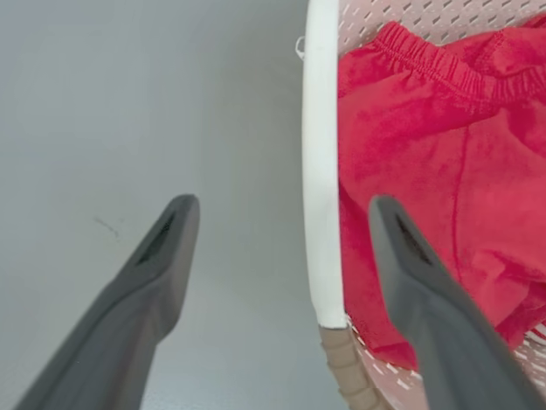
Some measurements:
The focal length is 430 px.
**Please report the distance between the lens and pixel 91,406. (Unit: centimeters) Just the number.**
6.3

**Please report the distance between the lens and pixel 25,41. (Unit: centimeters) Just the number.**
26.3

**Please report the distance between the lens and pixel 22,60. (Unit: centimeters) Just the number.**
26.3

**Please report the distance between the lens and pixel 44,185. (Unit: centimeters) Just the number.**
26.5

